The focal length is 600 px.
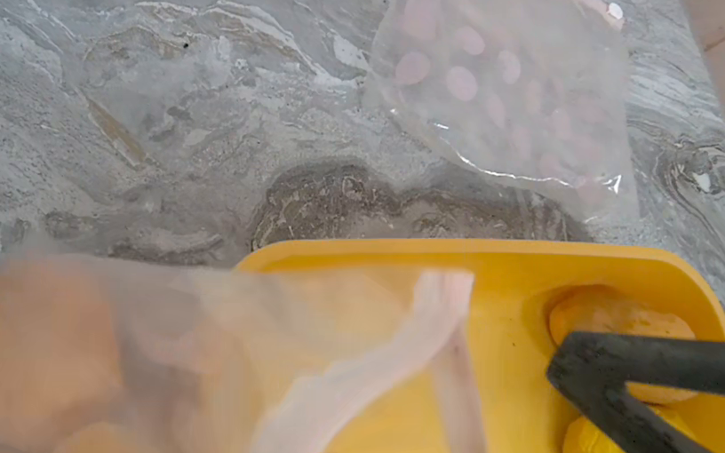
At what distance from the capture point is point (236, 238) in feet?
1.143

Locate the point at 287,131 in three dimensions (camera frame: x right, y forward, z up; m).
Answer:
(-0.052, 0.389, 0.058)

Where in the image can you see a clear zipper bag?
(127, 378)

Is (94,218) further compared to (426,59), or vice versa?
(426,59)

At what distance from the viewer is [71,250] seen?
11.74 inches

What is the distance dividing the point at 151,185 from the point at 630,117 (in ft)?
1.412

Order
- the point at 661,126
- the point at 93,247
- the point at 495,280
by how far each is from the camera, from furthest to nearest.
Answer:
the point at 661,126
the point at 495,280
the point at 93,247

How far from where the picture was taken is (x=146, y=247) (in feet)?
1.046

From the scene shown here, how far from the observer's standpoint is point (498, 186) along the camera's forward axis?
46.8 centimetres

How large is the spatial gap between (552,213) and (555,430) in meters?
0.151

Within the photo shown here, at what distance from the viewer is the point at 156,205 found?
1.080 feet

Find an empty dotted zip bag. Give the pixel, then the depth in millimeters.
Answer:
[505,75], 496 millimeters

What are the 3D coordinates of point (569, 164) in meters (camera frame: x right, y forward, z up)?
(0.159, 0.510, 0.046)

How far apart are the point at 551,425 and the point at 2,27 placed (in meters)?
0.413

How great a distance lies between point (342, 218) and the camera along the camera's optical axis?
38.9 centimetres

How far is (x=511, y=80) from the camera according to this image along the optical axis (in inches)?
19.58

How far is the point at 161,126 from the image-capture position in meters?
0.345

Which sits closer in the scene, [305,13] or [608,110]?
[305,13]

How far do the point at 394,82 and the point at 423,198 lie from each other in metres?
0.083
